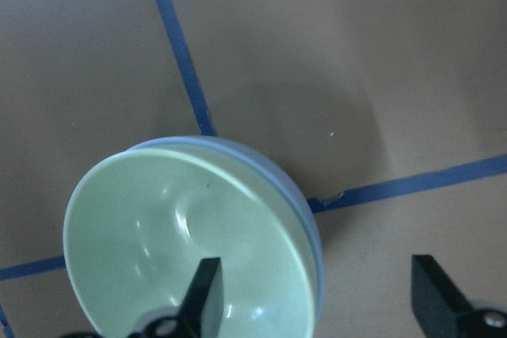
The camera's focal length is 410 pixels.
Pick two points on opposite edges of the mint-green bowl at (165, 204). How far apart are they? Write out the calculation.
Real size ~ 13.6 cm
Edge pixels: (64, 237), (318, 237)
Size in the image = 318 - 64 = 254 px
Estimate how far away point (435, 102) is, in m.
0.217
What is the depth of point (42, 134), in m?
0.289
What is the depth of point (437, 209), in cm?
22.9
